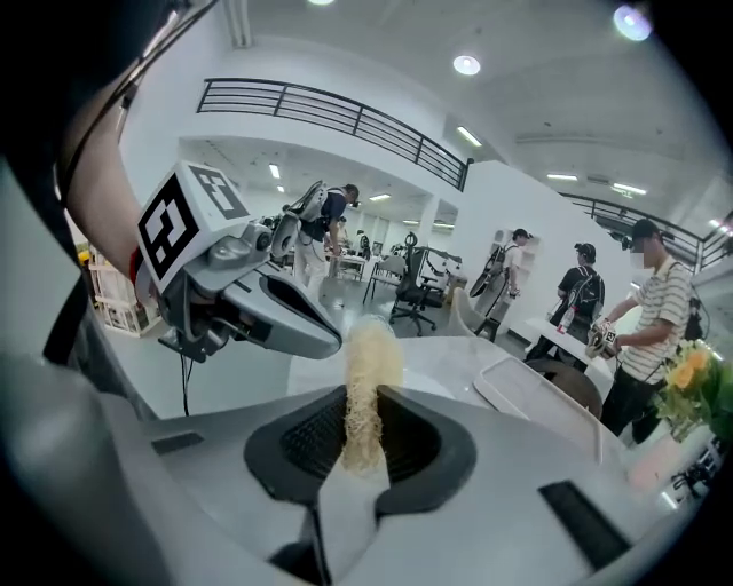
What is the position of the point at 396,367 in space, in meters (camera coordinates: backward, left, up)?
(-0.129, -0.025, -0.054)

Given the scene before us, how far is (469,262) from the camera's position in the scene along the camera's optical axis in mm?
3288

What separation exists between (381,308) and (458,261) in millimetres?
2207

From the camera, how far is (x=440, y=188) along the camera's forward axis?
329.1 cm

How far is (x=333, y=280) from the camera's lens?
3.28 meters

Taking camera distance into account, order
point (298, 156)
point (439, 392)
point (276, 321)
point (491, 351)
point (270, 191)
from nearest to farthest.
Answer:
point (276, 321) < point (439, 392) < point (491, 351) < point (298, 156) < point (270, 191)

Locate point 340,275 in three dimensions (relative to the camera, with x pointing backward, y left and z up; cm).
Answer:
(-371.8, 53.4, 50.3)

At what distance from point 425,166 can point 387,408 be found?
436.8 cm

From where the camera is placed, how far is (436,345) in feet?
1.37

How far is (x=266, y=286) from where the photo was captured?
0.446 feet

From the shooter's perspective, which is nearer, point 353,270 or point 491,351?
point 491,351

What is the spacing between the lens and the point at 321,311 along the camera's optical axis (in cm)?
16.6

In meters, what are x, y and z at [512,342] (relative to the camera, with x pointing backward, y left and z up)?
(-2.283, -2.393, -0.722)

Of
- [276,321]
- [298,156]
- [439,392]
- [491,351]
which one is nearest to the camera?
[276,321]

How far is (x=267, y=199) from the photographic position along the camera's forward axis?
13.186 feet

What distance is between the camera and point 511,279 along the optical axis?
2.32 m

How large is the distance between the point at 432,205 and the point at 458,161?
4.674 ft

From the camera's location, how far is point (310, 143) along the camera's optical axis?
2269 mm

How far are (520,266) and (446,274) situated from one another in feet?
4.59

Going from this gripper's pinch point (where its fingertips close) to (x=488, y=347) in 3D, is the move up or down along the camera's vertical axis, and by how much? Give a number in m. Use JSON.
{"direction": "down", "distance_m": 0.101}

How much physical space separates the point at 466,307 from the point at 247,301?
4.126ft

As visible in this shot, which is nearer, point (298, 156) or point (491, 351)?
point (491, 351)

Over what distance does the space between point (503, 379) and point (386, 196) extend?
15.033ft

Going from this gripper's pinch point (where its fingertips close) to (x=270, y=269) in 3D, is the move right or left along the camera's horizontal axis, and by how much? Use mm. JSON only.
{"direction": "left", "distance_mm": 87}

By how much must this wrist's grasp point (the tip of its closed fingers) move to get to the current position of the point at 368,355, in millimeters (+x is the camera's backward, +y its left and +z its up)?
(-14, -9, 12)

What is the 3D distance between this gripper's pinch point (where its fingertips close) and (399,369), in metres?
0.04

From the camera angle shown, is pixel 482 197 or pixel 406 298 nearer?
pixel 406 298
